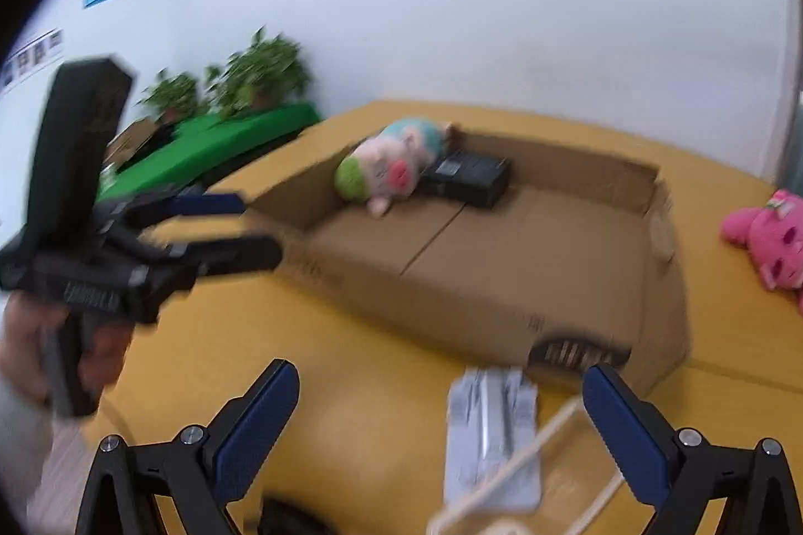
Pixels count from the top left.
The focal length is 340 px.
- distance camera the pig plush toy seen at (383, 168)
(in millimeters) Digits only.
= 483
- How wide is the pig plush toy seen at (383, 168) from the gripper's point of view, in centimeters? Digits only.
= 9.8
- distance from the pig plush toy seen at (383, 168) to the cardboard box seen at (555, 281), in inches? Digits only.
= 11.4
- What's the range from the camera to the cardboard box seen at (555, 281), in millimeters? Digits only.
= 362
